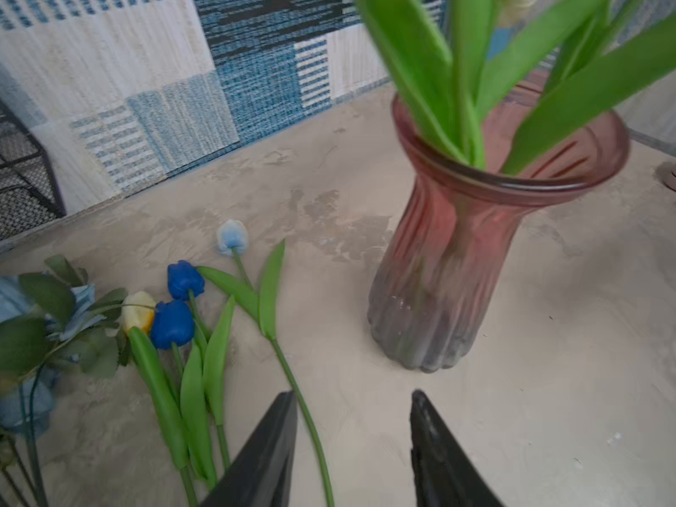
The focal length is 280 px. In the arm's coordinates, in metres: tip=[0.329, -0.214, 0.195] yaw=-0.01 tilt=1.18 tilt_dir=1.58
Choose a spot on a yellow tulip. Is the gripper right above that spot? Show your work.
Yellow tulip: at (139, 317)
Spot straight below the gripper: (357, 465)
Error right in the image ≈ -0.202 m
Error up in the image ≈ 0.105 m
Image right, in the arm's axes = (cos(yaw), sin(yaw)) = (cos(-0.01), sin(-0.01)) = (1.000, -0.010)
Image up, in the arm's axes = (-sin(yaw), cos(yaw)) = (0.010, 1.000)
Move = error right * image right + error up * image up = -0.202 * (1.000, -0.010) + 0.105 * (0.010, 1.000) = (-0.201, 0.107) m
Goal = tip + move = (0.329, -0.214) + (-0.201, 0.107) = (0.128, -0.107) m
Length of the move = sqrt((-0.201)^2 + 0.107^2) = 0.228 m
Lined up (within 0.02 m)? 0.228 >= 0.02, so no
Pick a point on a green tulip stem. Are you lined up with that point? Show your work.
Green tulip stem: at (220, 426)
Spot straight below the gripper: (357, 465)
Error right in the image ≈ -0.115 m
Error up in the image ≈ 0.026 m
Image right, in the arm's axes = (cos(yaw), sin(yaw)) = (cos(-0.01), sin(-0.01)) = (1.000, -0.010)
Image up, in the arm's axes = (-sin(yaw), cos(yaw)) = (0.010, 1.000)
Move = error right * image right + error up * image up = -0.115 * (1.000, -0.010) + 0.026 * (0.010, 1.000) = (-0.115, 0.027) m
Goal = tip + move = (0.329, -0.214) + (-0.115, 0.027) = (0.214, -0.187) m
Length of the move = sqrt((-0.115)^2 + 0.027^2) = 0.118 m
Lined up (within 0.02 m)? 0.118 >= 0.02, so no
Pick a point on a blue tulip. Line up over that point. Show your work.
Blue tulip: at (172, 325)
Spot straight below the gripper: (357, 465)
Error right in the image ≈ -0.168 m
Error up in the image ≈ 0.098 m
Image right, in the arm's axes = (cos(yaw), sin(yaw)) = (cos(-0.01), sin(-0.01)) = (1.000, -0.010)
Image up, in the arm's axes = (-sin(yaw), cos(yaw)) = (0.010, 1.000)
Move = error right * image right + error up * image up = -0.168 * (1.000, -0.010) + 0.098 * (0.010, 1.000) = (-0.167, 0.100) m
Goal = tip + move = (0.329, -0.214) + (-0.167, 0.100) = (0.162, -0.114) m
Length of the move = sqrt((-0.167)^2 + 0.100^2) = 0.195 m
Lined up before the move (within 0.02 m)? 0.195 >= 0.02, so no
